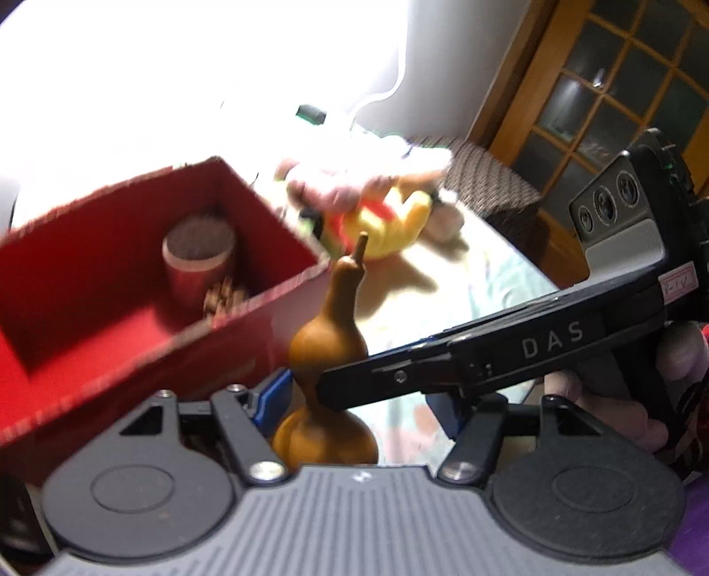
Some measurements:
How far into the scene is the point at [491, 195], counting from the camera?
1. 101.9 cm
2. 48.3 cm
1
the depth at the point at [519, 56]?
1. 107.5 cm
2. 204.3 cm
1
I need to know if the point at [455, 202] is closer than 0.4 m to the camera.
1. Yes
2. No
2
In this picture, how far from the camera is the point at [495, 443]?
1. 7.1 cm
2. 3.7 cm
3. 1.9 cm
1
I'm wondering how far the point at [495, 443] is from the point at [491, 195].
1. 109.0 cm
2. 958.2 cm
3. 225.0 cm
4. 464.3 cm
1
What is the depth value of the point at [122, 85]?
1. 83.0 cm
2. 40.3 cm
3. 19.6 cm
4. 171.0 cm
2
